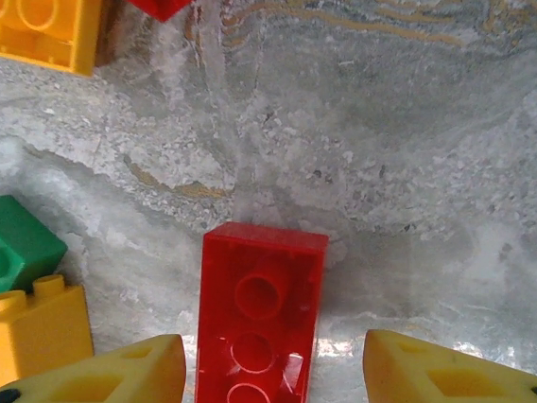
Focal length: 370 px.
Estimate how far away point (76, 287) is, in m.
0.133
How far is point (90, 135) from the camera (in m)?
0.126
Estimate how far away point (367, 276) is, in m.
0.112
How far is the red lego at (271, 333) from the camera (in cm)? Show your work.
Actual size ≈ 3.2 cm
Opposite edges: (198, 328), (313, 336)
Size in the image = √((313 − 198)² + (336 − 328)²) = 115 px
Depth = focal length × actual size ÷ size in the image = 370 × 3.2 ÷ 115 = 10.3 cm
